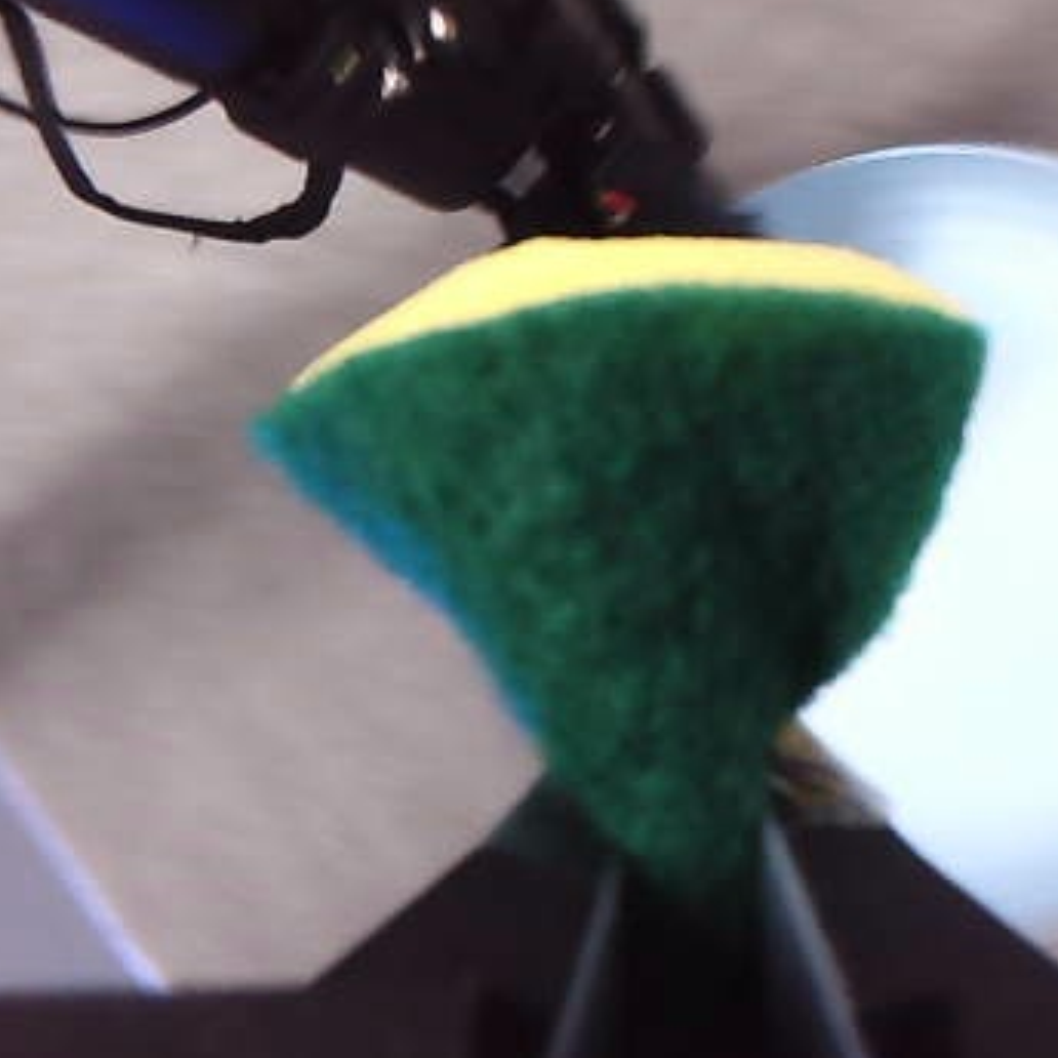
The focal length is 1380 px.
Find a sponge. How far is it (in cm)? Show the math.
Pixel: (653, 459)
Endpoints: (487, 665), (914, 284)
Size in the image = √((914 - 487)² + (665 - 284)²) = 572 px
Actual size ≈ 4.5 cm
Distance from the camera = focal length × actual size / size in the image = 1380 × 4.5 / 572 = 10.9 cm
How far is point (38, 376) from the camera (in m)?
0.492
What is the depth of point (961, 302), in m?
0.411
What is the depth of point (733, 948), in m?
0.113
